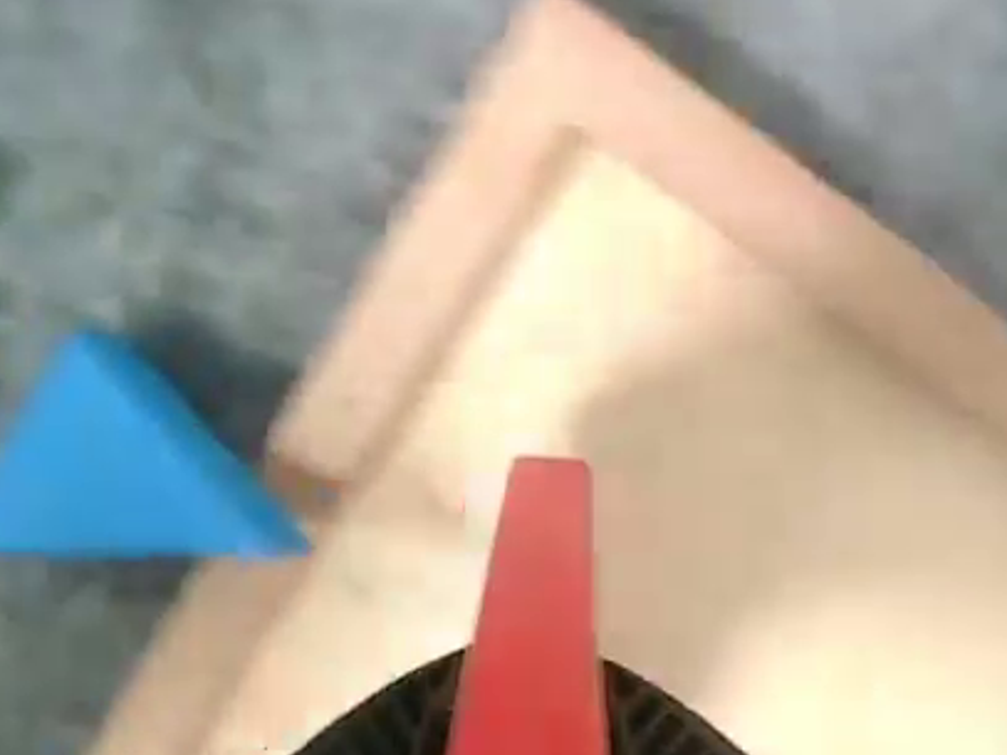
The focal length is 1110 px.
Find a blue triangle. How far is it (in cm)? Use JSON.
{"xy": [102, 466], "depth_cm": 11.8}
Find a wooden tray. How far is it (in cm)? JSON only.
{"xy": [414, 243], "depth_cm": 11.5}
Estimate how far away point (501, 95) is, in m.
0.110
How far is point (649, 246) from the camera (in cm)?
12.2
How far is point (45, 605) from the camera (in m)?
0.141
